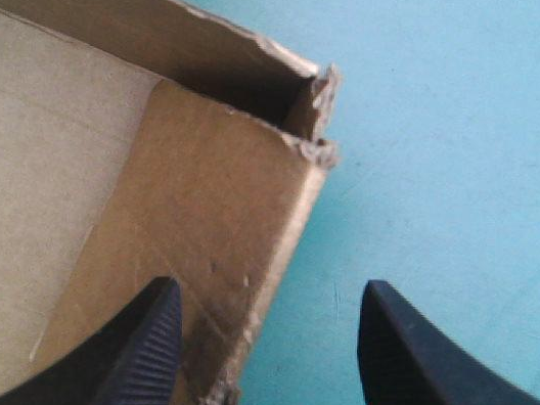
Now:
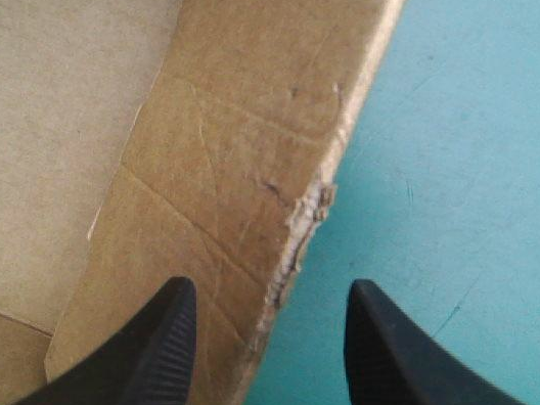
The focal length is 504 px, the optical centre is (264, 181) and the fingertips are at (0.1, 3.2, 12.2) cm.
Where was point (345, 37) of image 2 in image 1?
[258, 227]
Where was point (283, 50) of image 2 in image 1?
[210, 216]
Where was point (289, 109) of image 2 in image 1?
[208, 286]
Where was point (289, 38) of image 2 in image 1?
[216, 205]
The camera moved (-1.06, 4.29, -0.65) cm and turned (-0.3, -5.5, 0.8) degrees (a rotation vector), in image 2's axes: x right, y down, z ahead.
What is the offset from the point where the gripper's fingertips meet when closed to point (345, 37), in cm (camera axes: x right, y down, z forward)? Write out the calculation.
In image 1: (258, 227)
Lens distortion: small
With the camera's turn undone = (258, 227) rotated by (0.3, 5.5, -0.8) degrees = (307, 224)
Disparity in y = 224 - 37 = 187 px
Pixels from centre = 224 - 181 = 43 px
Depth = (focal length * move down - pixels from centre * move ahead) / disparity = (504 * 4.29 - 43 * (-0.65)) / 187 = (2162.16 - (-27.95)) / 187 = 2190.11 / 187 = 11.7 cm
Right of the camera = (x - centre x) * depth / focal length = (345 - 264) * 11.7 / 504 = 1.9 cm
Down from the camera = (y - centre y) * depth / focal length = (37 - 181) * 11.7 / 504 = -3.3 cm
Offset = (right, down, depth) - fingertips = (1.9, -3.3, 11.7) - (0.1, 3.2, 12.2) = (1.8, -6.5, -0.5) cm
Between the fingers? no
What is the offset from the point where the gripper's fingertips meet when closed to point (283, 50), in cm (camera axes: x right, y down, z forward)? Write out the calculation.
In image 1: (210, 216)
Lens distortion: small
With the camera's turn undone = (210, 216) rotated by (0.3, 5.5, -0.8) degrees = (259, 214)
Disparity in y = 214 - 50 = 164 px
Pixels from centre = 214 - 181 = 33 px
Depth = (focal length * move down - pixels from centre * move ahead) / disparity = (504 * 4.29 - 33 * (-0.65)) / 164 = (2162.16 - (-21.45)) / 164 = 2183.61 / 164 = 13.3 cm
Right of the camera = (x - centre x) * depth / focal length = (283 - 264) * 13.3 / 504 = 0.5 cm
Down from the camera = (y - centre y) * depth / focal length = (50 - 181) * 13.3 / 504 = -3.5 cm
Offset = (right, down, depth) - fingertips = (0.5, -3.5, 13.3) - (0.1, 3.2, 12.2) = (0.4, -6.7, 1.1) cm
Between the fingers? no
